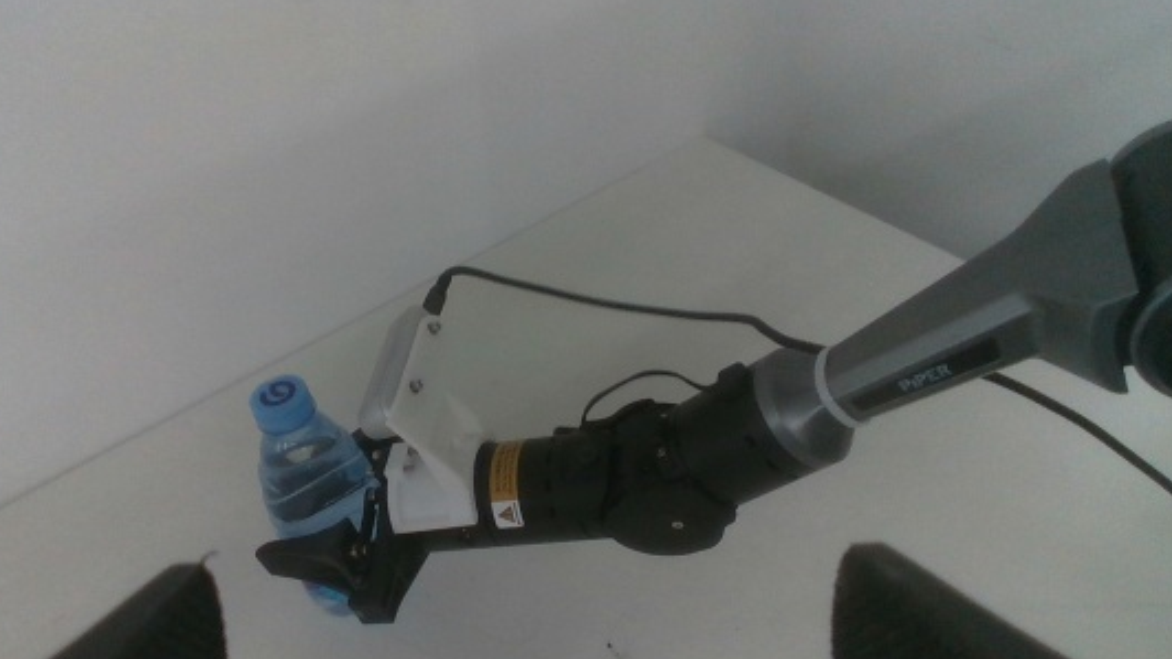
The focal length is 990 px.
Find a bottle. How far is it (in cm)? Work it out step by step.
Position in the image: (311, 470)
Edges: (260, 460), (358, 445)
Span in the image = √((358 - 260)² + (460 - 445)²) = 99 px
Physical span ≈ 5.1 cm
Distance = focal length · physical span / span in the image = 990 · 5.1 / 99 = 51.0 cm
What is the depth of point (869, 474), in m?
0.657
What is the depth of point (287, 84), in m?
0.660
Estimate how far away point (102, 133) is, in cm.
59.9
